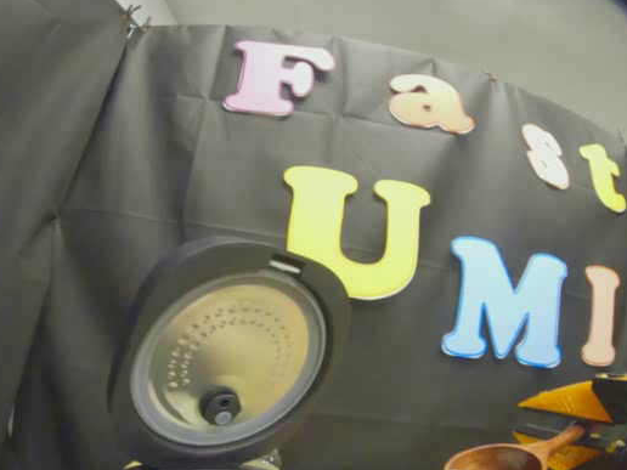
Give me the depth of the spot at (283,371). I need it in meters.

0.412 m

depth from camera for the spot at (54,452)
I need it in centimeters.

61.4 cm

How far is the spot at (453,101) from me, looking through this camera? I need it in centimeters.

110.7 cm

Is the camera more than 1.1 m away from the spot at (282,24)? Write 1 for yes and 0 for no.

1

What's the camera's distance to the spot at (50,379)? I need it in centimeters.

66.0 cm

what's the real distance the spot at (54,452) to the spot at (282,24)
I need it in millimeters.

3029 mm

